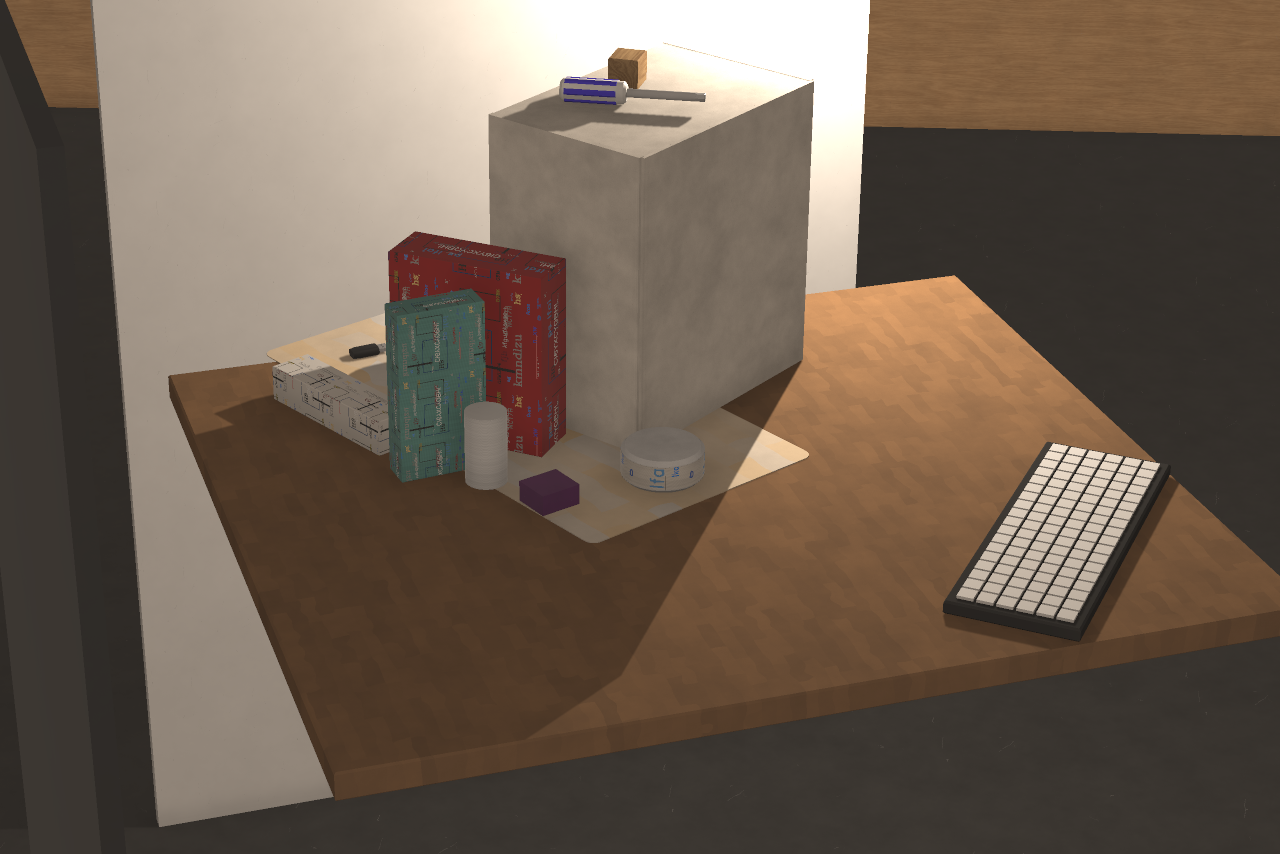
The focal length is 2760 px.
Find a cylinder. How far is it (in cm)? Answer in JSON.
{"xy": [485, 445], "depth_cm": 274.0}
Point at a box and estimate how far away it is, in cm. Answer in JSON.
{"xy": [334, 401], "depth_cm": 285.8}
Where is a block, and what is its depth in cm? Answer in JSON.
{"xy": [549, 492], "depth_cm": 271.2}
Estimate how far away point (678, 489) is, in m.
2.758
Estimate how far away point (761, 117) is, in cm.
283.9
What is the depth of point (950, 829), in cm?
363.1
